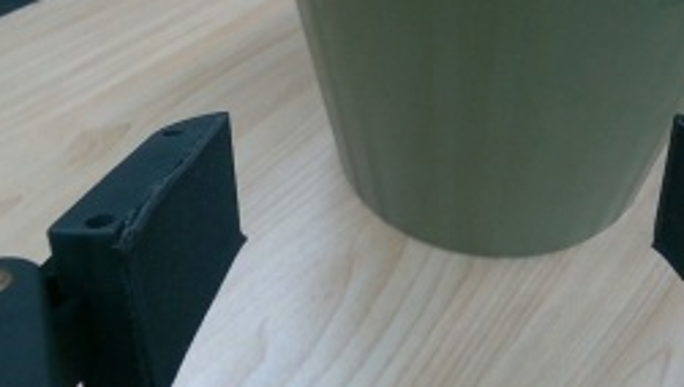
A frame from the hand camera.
Q1. Need to know the nearer one: the spot at pixel 72,260 or the spot at pixel 391,203. Tell me briefly.
A1. Going with the spot at pixel 72,260.

Q2. Need to know the nearer one: the spot at pixel 366,243 or the spot at pixel 290,77. Tell me briefly.
A2. Going with the spot at pixel 366,243.

Q3. In this image, is the spot at pixel 674,287 over 41 cm away from the camera?
A3. No

Q4. Give me the direct distance from the spot at pixel 377,328 to the spot at pixel 391,203. Tell me briefly.
A4. Looks like 5.5 cm.

Q5. i need the depth for the spot at pixel 377,328
Tell me briefly.
A5. Approximately 25.1 cm.

